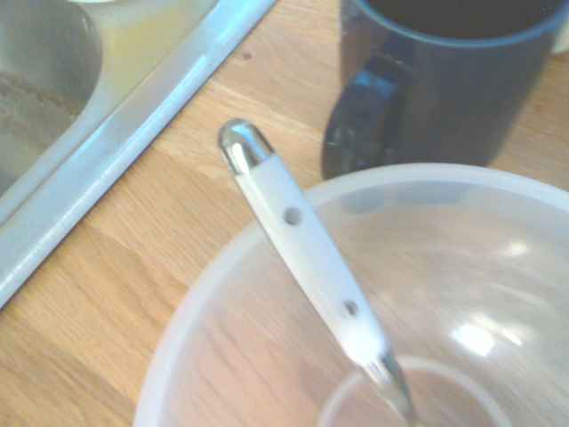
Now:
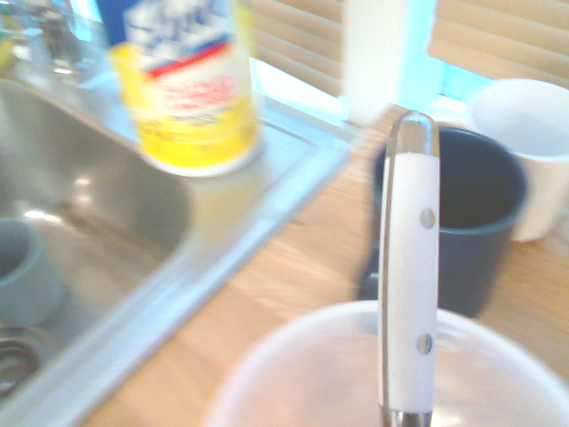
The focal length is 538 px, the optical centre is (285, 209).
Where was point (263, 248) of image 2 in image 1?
[199, 96]
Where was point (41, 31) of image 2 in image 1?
out of view
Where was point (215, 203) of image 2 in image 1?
[128, 37]
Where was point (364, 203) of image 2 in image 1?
[332, 21]
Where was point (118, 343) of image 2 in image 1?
[11, 243]
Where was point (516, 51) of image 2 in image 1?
out of view
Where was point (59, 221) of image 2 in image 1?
out of view
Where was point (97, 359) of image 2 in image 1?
out of view
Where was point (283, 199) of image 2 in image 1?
[221, 25]
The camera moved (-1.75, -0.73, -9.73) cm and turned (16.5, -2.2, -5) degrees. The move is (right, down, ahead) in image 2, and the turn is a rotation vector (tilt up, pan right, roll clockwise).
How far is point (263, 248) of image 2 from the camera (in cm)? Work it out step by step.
Same point in image 1: (199, 96)
Lens distortion: small
Corrected for the turn = (199, 96) rotated by (-16.5, 2.2, 5) degrees = (225, 247)
Shift in x = 225 - 263 = -38 px
Pixels from centre = 225 - 285 = -60 px
Depth = (focal length * move right - pixels from centre * move ahead) / shift = (538 * (-1.75) - (-60) * (-9.73)) / (-38) = (-941.5 - 583.8) / (-38) = -1525.3 / (-38) = 40.1 cm
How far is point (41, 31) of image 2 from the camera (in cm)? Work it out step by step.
Same point in image 1: out of view, so can't triangulate
Depth ≈ 55.9 cm
